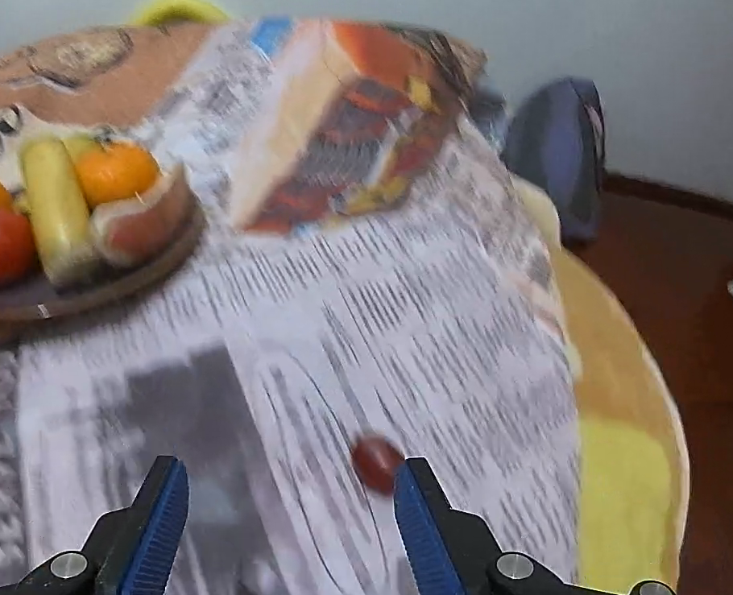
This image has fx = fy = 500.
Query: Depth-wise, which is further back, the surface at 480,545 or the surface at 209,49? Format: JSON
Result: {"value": "surface at 209,49"}
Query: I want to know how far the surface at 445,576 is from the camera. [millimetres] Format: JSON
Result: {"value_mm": 75}
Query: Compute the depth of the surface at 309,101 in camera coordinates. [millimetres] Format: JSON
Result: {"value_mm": 418}
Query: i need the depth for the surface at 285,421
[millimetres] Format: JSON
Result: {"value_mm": 212}
